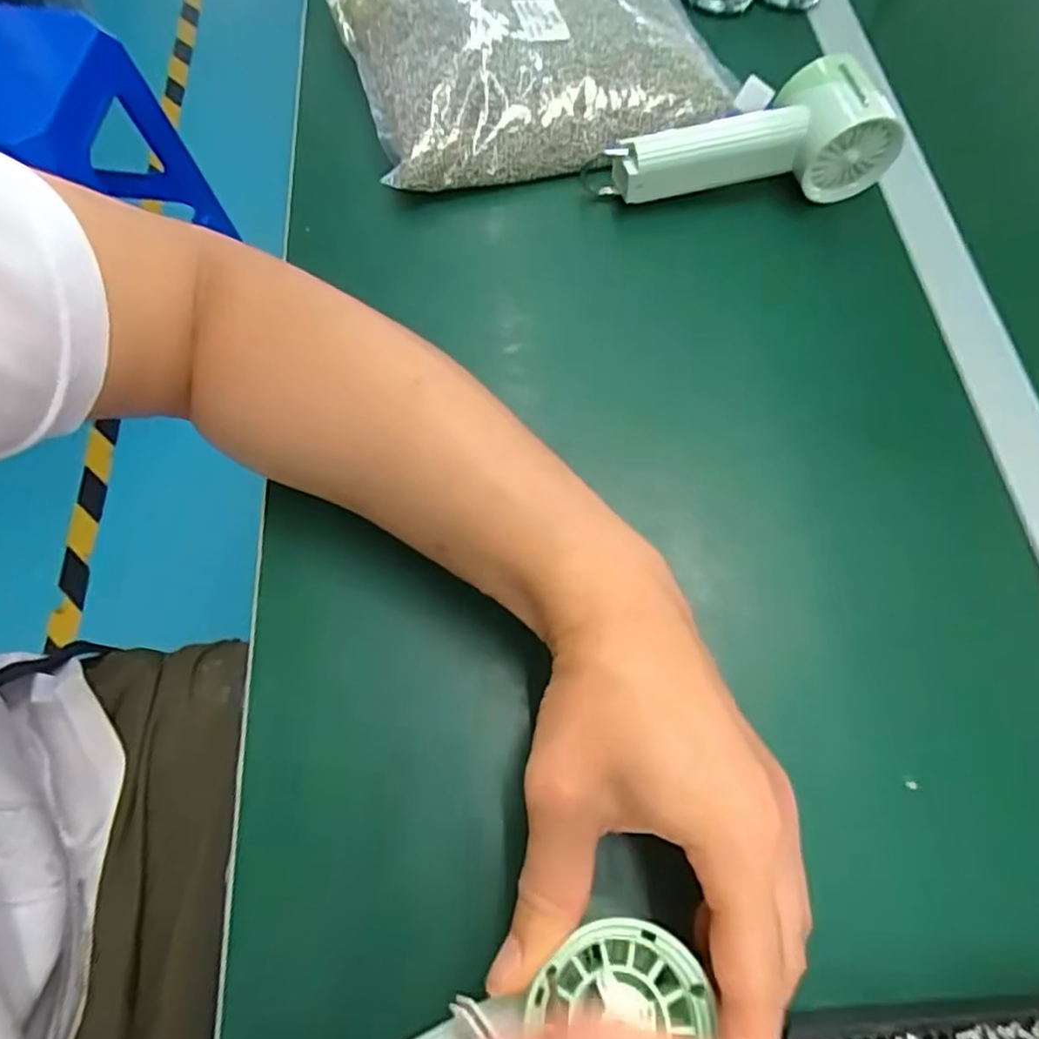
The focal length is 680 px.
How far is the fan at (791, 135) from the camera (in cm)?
42.4
